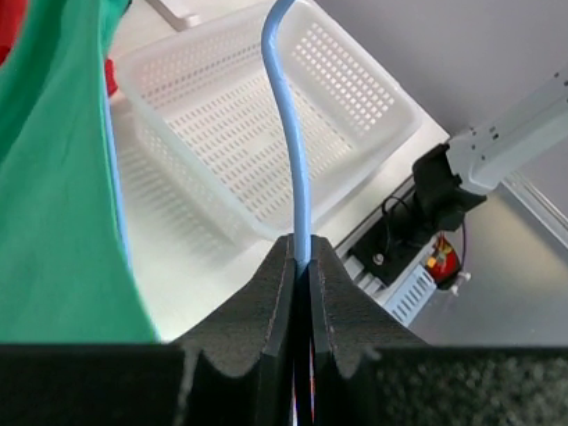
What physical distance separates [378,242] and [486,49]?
1.317 ft

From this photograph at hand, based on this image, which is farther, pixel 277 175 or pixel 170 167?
pixel 277 175

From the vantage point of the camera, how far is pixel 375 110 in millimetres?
772

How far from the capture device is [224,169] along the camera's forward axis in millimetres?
683

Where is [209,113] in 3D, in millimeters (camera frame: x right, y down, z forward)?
(-98, -132, 718)

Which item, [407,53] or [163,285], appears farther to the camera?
[407,53]

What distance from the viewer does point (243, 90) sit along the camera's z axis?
0.763 metres

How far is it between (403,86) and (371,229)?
0.393 meters

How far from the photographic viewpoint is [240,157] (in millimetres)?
704

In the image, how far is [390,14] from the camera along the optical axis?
0.944m

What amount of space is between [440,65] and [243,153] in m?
0.437

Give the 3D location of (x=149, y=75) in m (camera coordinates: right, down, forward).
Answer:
(-0.150, -0.153, 0.605)

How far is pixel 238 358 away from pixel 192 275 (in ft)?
1.779

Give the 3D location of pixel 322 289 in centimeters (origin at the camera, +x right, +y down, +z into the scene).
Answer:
(0.7, 1.4, 10.1)

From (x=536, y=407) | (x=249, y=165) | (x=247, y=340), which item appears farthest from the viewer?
(x=249, y=165)

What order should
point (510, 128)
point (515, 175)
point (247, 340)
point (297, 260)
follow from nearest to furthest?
point (247, 340) < point (297, 260) < point (510, 128) < point (515, 175)

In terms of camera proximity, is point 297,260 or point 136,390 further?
point 297,260

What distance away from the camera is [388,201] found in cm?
76.8

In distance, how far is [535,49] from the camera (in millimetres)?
820

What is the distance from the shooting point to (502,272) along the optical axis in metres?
0.801

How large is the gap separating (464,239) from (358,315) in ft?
2.462

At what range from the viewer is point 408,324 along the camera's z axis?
0.684 metres

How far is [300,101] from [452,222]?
0.939 feet
